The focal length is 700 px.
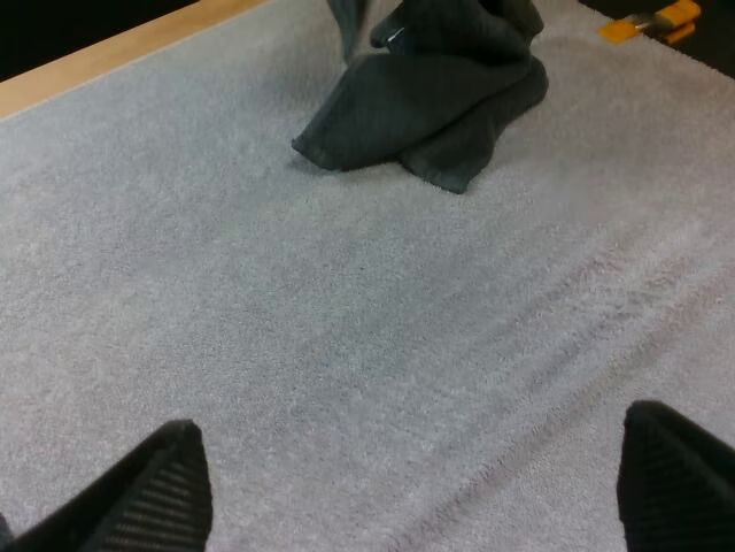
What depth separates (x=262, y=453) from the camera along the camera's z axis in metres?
0.41

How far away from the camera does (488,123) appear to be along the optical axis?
56.1cm

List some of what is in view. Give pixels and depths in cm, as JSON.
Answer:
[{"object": "crumpled towel", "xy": [436, 104], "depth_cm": 54.8}]

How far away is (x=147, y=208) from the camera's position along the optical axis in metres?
0.52

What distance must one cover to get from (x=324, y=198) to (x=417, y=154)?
8.3 cm

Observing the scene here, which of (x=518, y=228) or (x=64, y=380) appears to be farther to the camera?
(x=518, y=228)

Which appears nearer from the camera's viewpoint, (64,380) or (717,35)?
(64,380)

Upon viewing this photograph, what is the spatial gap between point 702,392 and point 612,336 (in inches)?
2.45

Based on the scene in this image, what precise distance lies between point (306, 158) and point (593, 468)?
0.32 metres

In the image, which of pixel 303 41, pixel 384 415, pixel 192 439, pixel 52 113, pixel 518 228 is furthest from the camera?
pixel 303 41

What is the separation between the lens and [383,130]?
0.53 metres

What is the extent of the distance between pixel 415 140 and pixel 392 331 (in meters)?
0.17

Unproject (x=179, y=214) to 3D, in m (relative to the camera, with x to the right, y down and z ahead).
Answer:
(-0.150, -0.055, 0.520)

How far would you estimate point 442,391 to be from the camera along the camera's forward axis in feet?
1.42

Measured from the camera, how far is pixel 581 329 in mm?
463

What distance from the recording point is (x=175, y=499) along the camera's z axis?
0.290 feet

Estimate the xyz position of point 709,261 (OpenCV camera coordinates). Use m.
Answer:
(0.233, -0.019, 0.503)

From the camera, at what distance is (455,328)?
1.515ft
